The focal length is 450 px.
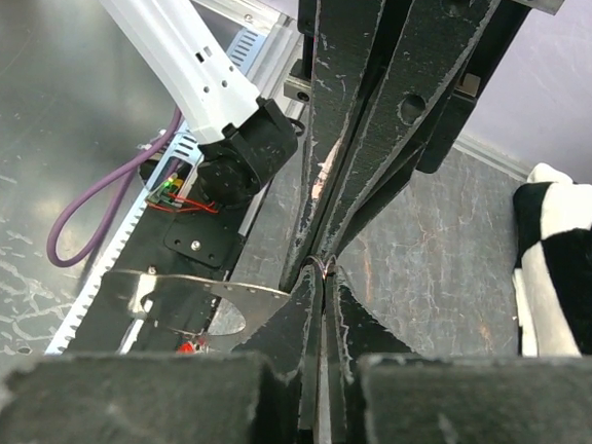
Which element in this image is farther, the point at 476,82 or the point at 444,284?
the point at 444,284

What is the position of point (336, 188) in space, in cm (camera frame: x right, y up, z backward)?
(1.4, 1.1, -14.8)

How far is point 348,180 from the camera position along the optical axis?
0.476 ft

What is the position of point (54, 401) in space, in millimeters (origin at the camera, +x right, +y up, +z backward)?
(-17, -13, -32)

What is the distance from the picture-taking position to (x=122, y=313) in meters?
0.463

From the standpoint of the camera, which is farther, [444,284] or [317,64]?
[444,284]

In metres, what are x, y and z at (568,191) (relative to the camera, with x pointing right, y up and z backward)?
(0.369, 0.041, -0.571)

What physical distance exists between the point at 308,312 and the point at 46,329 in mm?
428

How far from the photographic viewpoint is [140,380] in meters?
0.033

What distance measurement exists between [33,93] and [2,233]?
0.566ft

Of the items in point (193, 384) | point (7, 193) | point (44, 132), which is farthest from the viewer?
point (44, 132)

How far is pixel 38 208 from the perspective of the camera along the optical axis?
48.4cm

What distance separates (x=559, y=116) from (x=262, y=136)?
1.638 feet

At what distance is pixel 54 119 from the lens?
1.723ft

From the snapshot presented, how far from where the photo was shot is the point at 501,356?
560 mm

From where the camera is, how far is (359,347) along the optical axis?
79 millimetres

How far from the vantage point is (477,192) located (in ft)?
2.142

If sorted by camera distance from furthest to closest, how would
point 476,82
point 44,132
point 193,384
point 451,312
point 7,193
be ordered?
point 451,312
point 44,132
point 7,193
point 476,82
point 193,384

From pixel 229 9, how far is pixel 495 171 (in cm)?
47.2

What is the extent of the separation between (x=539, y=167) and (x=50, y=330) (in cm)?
68.0

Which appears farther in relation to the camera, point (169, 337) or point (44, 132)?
point (44, 132)

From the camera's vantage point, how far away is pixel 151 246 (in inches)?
19.50

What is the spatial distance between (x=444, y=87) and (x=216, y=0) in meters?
0.618
